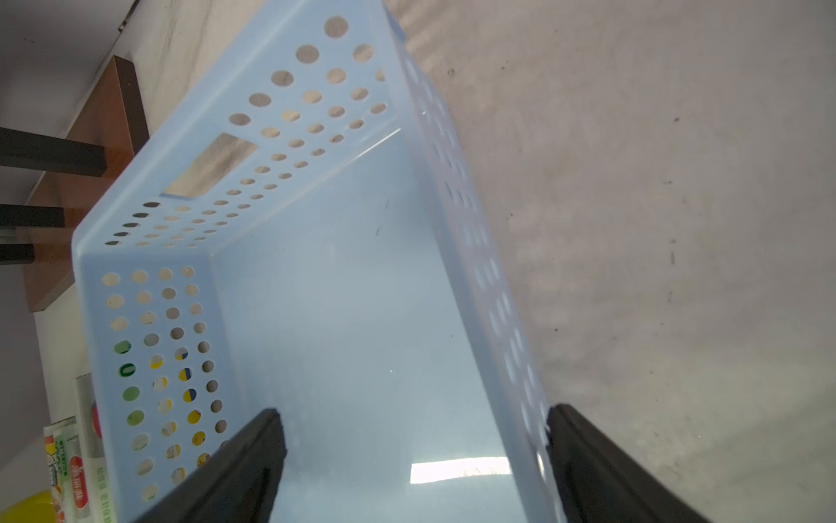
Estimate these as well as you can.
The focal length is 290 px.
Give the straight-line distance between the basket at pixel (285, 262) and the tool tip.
15.8 cm.

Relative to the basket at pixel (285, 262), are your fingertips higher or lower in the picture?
Lower.

